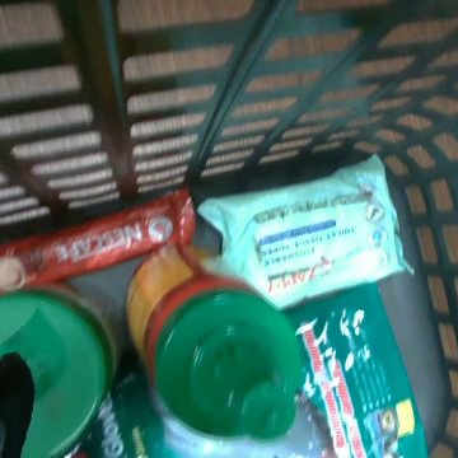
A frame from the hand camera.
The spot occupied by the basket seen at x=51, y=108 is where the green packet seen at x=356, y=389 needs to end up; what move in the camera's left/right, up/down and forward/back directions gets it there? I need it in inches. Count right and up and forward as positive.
[-4.4, 5.2, -6.2]
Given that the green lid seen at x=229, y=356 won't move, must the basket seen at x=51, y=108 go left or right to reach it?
right
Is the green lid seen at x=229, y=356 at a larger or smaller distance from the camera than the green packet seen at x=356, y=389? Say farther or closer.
closer
